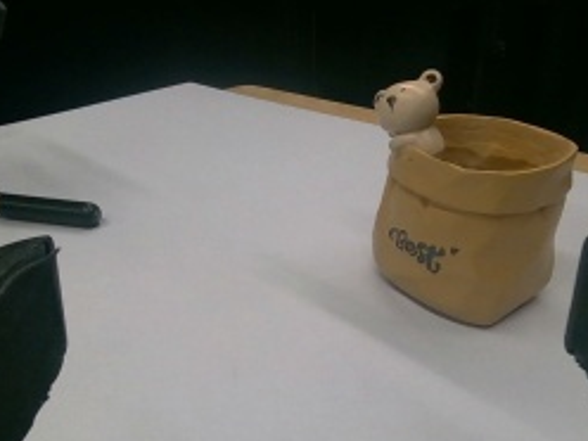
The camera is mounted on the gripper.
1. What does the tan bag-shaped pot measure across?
0.08 meters.
